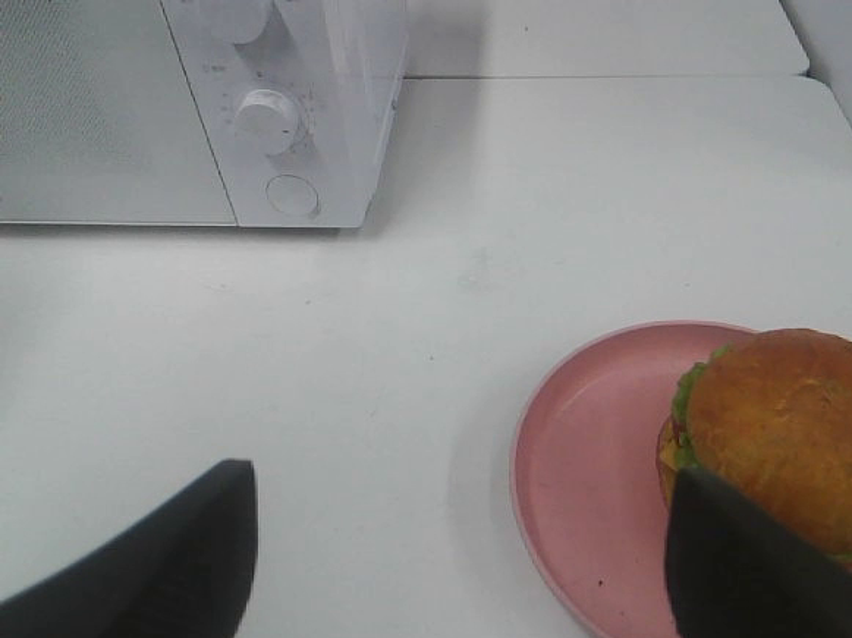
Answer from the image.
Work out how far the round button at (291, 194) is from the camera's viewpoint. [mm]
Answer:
502 millimetres.
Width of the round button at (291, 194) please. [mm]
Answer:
34 millimetres.
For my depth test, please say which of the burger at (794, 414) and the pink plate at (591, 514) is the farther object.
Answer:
The pink plate.
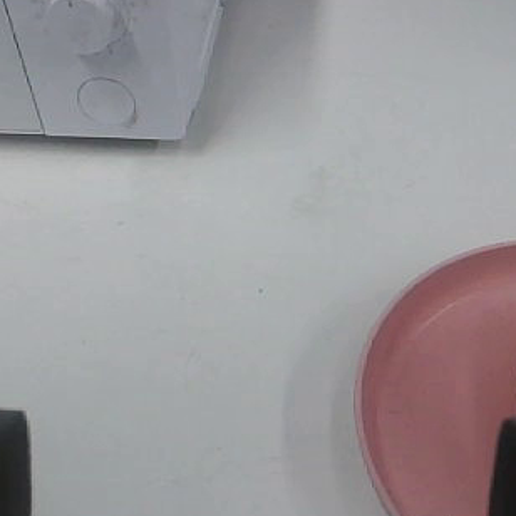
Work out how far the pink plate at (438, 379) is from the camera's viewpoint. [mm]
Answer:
408 millimetres.
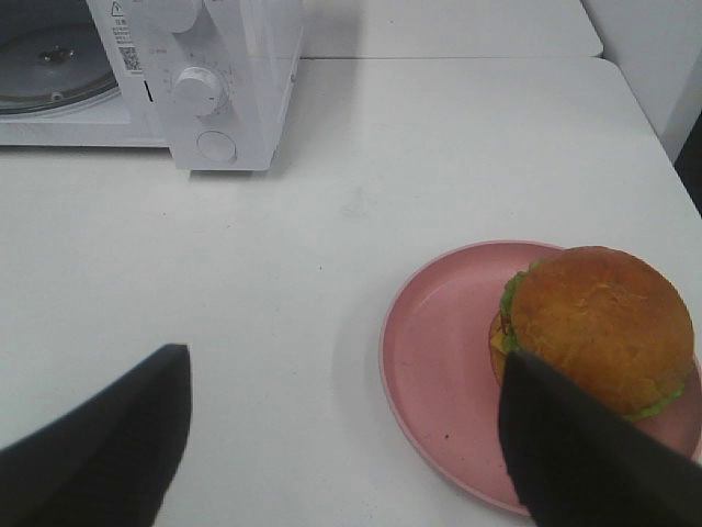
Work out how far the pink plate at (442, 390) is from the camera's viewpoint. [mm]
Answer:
380 millimetres.
